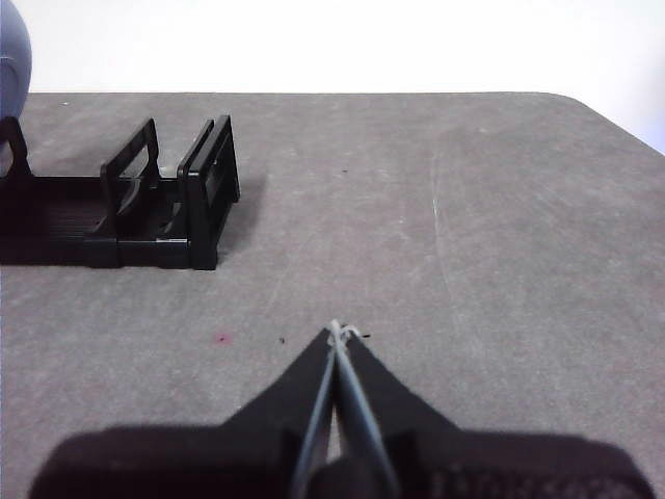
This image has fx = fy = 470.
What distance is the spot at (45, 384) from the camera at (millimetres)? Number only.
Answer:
253
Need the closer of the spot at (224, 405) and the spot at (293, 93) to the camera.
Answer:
spot at (224, 405)
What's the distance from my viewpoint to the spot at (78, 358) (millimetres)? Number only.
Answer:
270
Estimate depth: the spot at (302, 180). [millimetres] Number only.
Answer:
468
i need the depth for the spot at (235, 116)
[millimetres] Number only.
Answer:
621
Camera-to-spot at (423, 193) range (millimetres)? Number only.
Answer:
448
